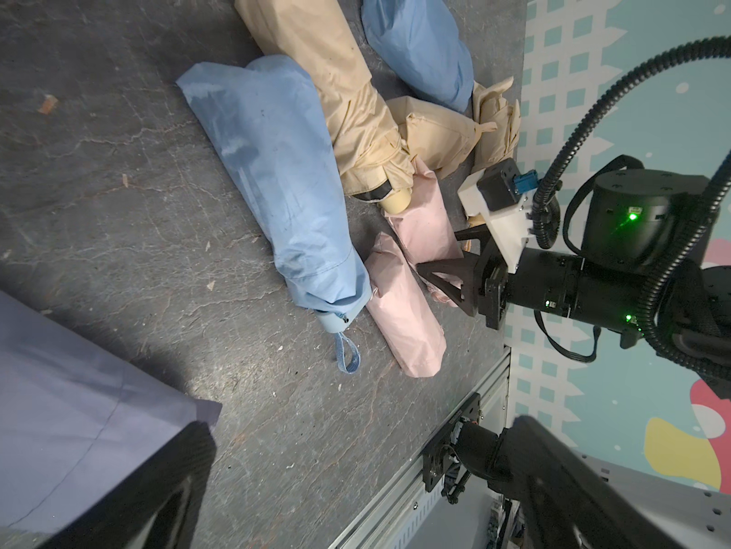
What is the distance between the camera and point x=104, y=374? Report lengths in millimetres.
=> 128 mm
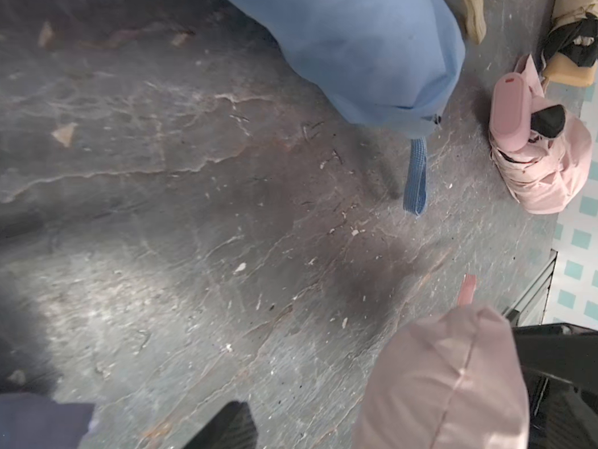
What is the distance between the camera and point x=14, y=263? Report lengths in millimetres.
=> 126 mm
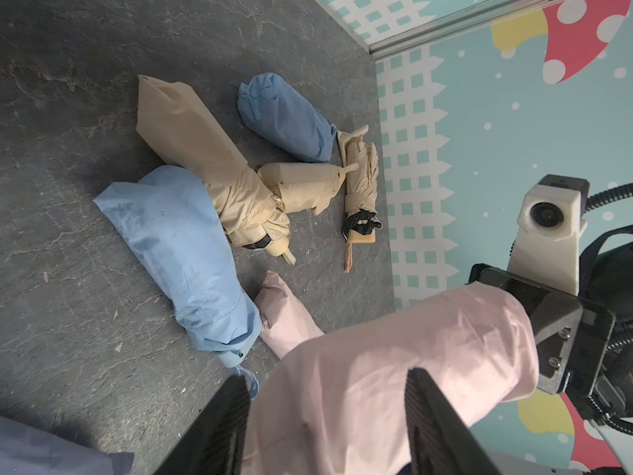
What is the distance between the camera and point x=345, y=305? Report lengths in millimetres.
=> 571 mm
